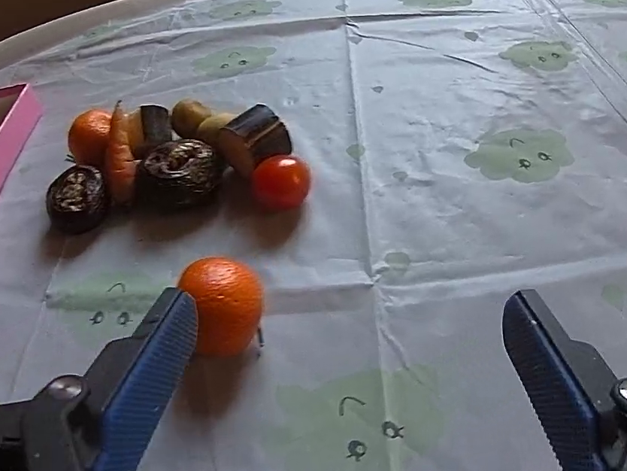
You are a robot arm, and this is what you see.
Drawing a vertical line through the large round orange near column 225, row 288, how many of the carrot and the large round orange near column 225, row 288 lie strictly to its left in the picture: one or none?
one
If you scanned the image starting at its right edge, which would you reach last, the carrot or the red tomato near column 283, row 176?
the carrot
